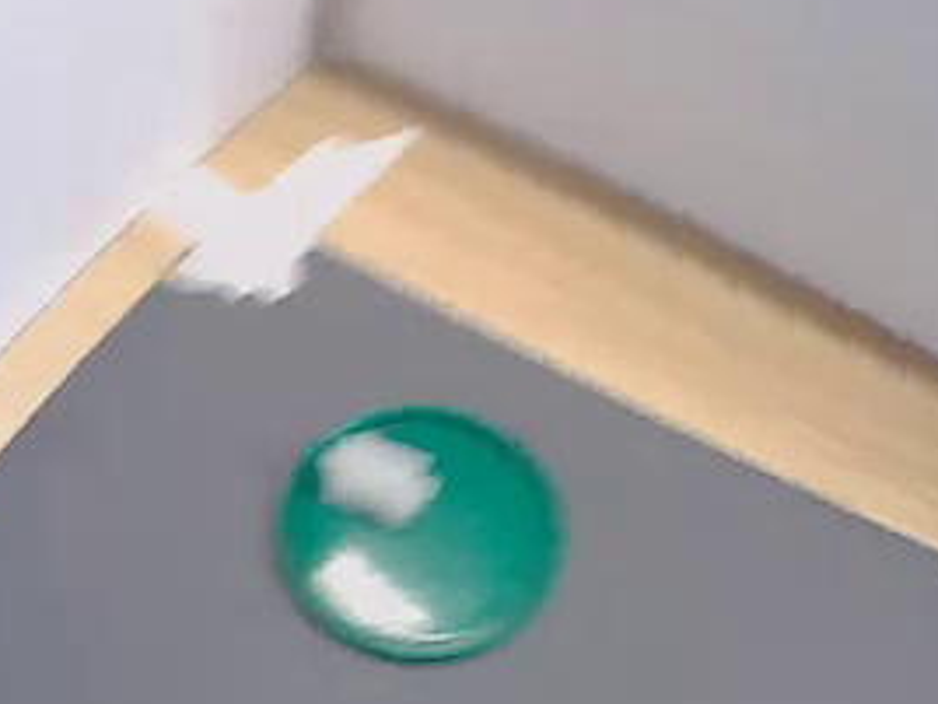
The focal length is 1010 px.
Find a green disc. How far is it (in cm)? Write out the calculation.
Pixel: (439, 586)
Edge pixels: (281, 534), (558, 534)
Span in pixels = 558 - 281 = 277 px
Real span ≈ 8.5 cm
Distance from the camera = focal length × real span / span in pixels = 1010 × 8.5 / 277 = 31.0 cm
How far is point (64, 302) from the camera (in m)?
0.336
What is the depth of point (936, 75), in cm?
30.8
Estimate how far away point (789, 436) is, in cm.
34.9
